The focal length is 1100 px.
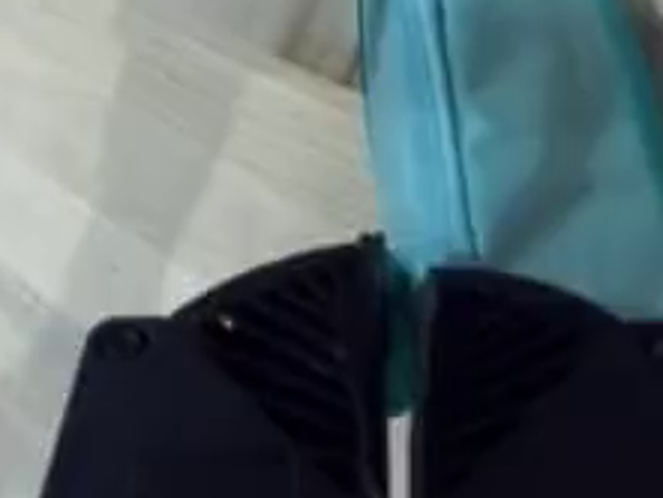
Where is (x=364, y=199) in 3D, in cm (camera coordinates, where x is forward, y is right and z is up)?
(39.3, 1.2, 1.8)

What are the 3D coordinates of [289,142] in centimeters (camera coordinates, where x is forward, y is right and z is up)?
(41.9, -1.6, 4.1)

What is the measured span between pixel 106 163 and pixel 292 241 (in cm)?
11.1

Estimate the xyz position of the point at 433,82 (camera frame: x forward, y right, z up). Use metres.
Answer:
(0.280, 0.026, 0.043)

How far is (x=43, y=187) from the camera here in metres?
0.498

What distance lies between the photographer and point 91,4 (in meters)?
0.502

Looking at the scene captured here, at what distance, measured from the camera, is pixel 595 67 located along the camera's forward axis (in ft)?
0.993

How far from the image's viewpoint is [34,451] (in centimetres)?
47.2

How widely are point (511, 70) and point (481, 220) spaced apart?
0.184 feet

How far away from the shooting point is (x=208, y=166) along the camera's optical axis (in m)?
0.441

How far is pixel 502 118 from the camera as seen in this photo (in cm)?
28.0

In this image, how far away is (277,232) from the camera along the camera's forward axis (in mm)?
415

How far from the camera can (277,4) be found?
0.434m

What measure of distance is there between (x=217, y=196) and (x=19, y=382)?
0.128 meters

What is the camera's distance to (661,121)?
12.22 inches

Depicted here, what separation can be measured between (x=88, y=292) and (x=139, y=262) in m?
0.031
